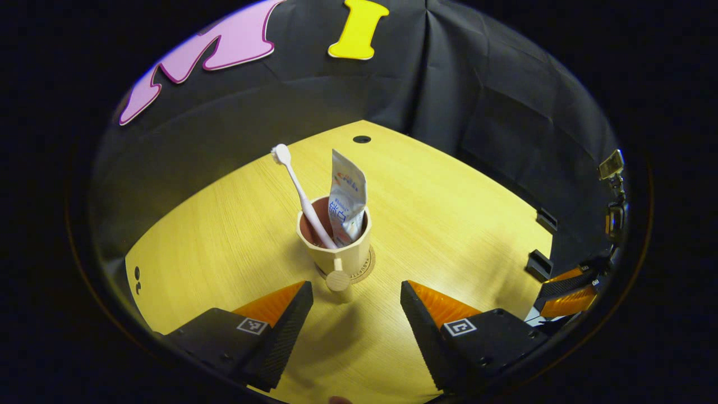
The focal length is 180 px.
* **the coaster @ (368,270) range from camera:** 0.237 meters
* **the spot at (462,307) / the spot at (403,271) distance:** 0.154 meters
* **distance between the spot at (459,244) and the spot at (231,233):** 0.401 meters
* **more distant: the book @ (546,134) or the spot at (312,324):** Book not found
